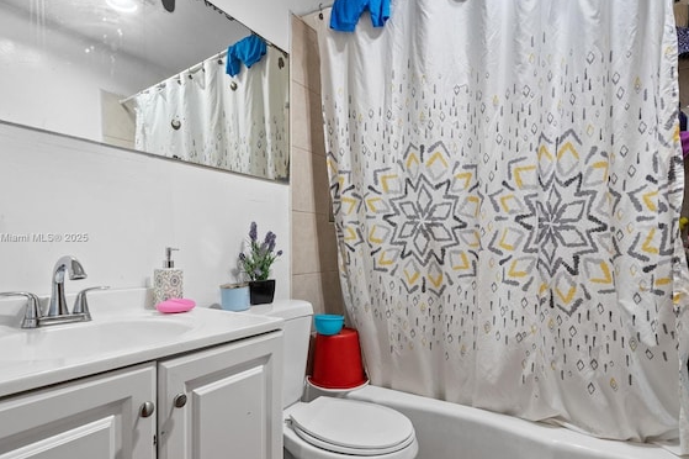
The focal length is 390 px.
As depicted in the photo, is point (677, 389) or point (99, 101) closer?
point (99, 101)

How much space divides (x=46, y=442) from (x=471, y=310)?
1.41 meters

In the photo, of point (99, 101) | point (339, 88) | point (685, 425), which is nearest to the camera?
point (99, 101)

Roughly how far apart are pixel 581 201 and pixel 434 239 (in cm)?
53

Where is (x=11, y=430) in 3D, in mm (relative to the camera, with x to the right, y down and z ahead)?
(-474, 285, 528)

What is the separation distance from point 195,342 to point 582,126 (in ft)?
4.75

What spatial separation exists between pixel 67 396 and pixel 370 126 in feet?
4.99

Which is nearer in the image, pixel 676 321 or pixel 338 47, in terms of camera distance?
pixel 676 321

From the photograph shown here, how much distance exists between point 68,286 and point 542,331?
1576 mm

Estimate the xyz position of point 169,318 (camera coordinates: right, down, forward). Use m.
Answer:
(-0.47, 0.24, 1.03)

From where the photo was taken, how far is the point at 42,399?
56cm

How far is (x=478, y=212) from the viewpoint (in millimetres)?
1572

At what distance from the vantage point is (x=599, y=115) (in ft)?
4.67

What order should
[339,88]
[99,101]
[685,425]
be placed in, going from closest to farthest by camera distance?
[99,101] < [685,425] < [339,88]

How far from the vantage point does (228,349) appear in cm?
86

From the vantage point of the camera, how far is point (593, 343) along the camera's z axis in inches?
56.4

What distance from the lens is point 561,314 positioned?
4.85 ft

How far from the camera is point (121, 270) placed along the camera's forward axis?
3.67 feet

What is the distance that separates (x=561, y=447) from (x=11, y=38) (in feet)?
6.63

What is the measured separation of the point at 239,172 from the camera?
1.56m

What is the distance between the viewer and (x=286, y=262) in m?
1.80

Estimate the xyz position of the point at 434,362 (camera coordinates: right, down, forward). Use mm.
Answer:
(386, 574, 1707)

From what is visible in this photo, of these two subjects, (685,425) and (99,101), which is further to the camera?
(685,425)
